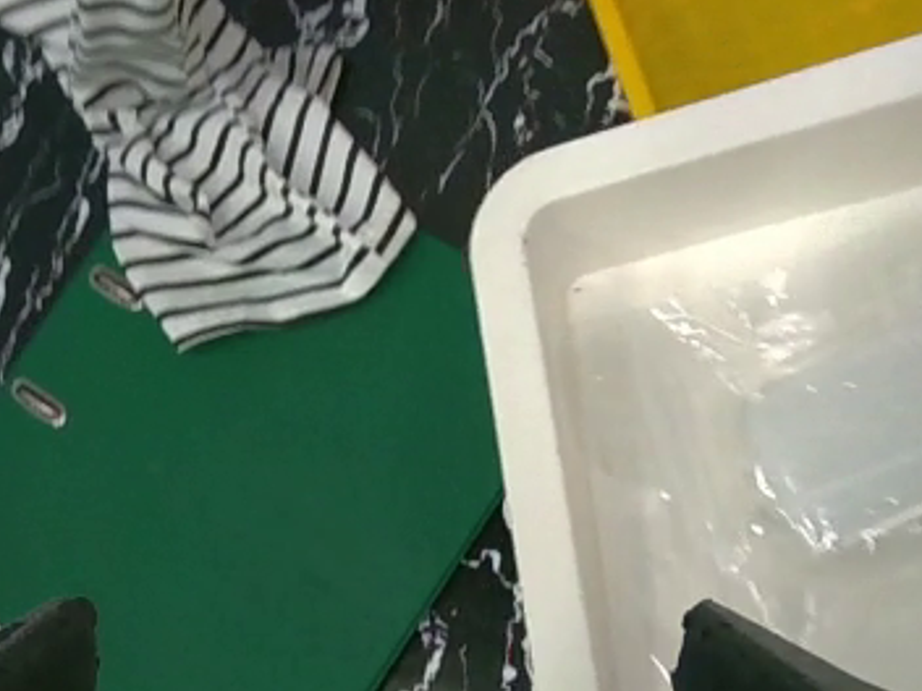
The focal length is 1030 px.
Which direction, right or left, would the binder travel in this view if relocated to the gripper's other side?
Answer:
right
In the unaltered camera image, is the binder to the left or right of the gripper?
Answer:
left
